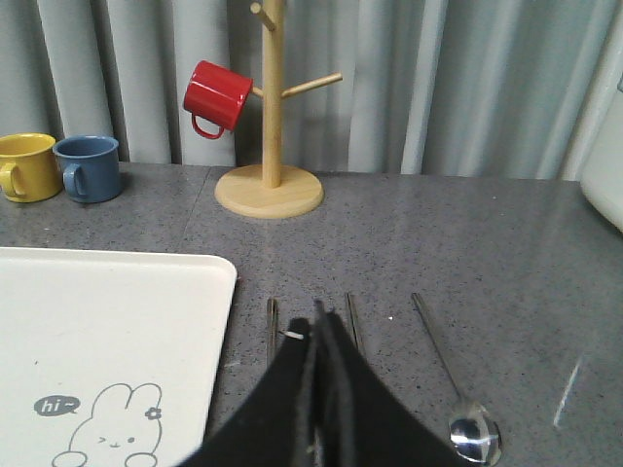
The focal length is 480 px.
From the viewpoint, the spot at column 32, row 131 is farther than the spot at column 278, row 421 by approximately 653 millimetres.
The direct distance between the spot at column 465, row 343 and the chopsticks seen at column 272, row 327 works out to 176 millimetres.
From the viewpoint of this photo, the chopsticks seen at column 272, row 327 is 437 millimetres away.
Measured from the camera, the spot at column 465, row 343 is 435 millimetres away.
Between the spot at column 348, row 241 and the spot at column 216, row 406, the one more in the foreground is the spot at column 216, row 406.
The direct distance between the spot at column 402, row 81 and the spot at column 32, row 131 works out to 553 millimetres.
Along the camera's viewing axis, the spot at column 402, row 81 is 691 millimetres out.
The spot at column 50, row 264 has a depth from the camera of 499 millimetres.
